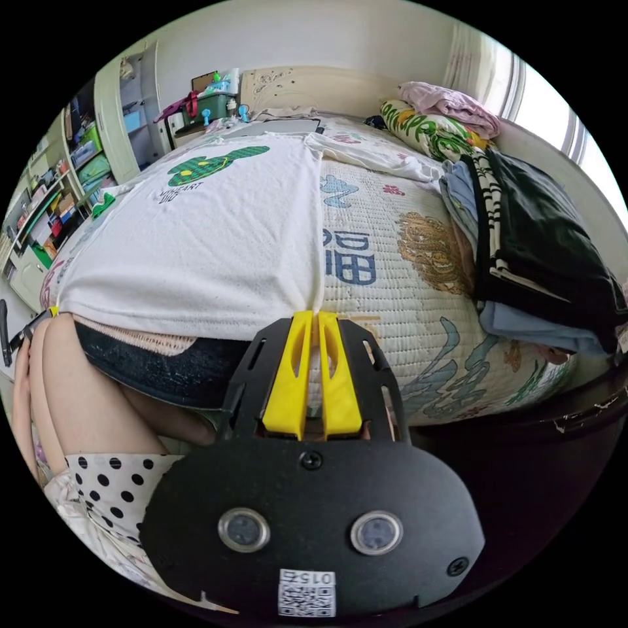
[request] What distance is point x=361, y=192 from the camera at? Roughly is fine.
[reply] The depth is 0.31 metres.
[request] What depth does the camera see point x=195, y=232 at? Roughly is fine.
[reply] Point x=195, y=232 sits about 0.20 metres away.
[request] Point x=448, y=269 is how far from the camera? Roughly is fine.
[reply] Point x=448, y=269 sits about 0.23 metres away.
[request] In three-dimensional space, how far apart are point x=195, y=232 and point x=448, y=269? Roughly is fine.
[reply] I get 0.37 metres.
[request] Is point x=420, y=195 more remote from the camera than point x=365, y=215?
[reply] Yes
